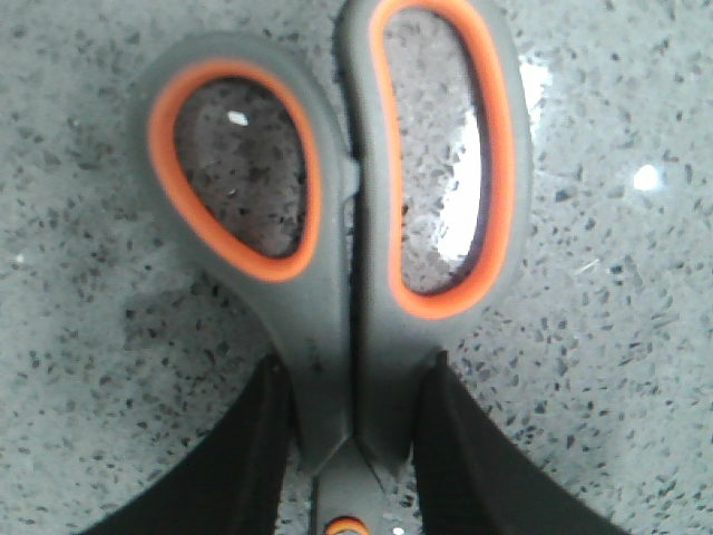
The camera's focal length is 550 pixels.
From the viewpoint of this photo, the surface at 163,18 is 11.1 cm away.
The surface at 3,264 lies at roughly 12.0 cm from the camera.
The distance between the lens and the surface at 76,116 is 11.4 cm.
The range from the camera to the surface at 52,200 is 11.8 cm.
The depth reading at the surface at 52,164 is 11.6 cm.
